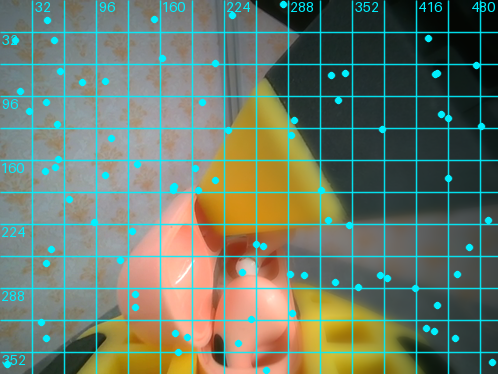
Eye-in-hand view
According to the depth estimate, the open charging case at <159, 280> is five centimetres from the camera.
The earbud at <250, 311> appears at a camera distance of six centimetres.
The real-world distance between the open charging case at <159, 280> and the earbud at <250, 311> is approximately two centimetres.
